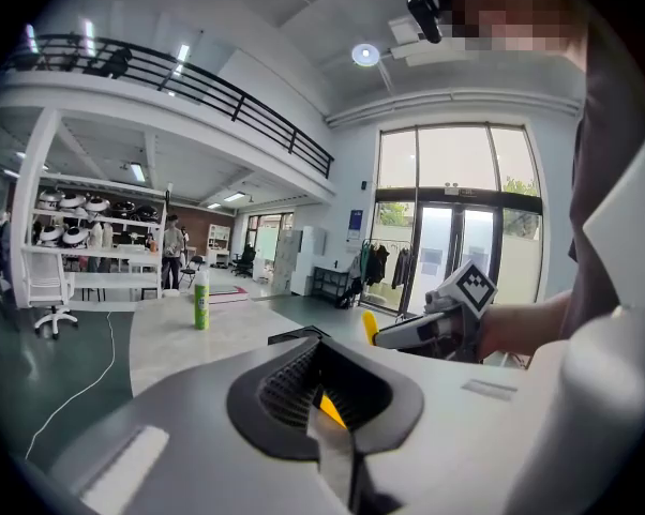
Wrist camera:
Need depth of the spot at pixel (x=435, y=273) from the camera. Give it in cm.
277.6cm
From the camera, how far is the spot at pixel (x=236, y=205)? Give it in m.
5.549m
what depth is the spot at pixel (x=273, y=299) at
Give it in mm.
3307mm
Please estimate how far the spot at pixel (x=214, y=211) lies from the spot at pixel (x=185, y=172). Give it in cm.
262.1cm
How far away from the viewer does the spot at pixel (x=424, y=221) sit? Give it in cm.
294.3cm
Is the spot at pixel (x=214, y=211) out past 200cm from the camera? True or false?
True
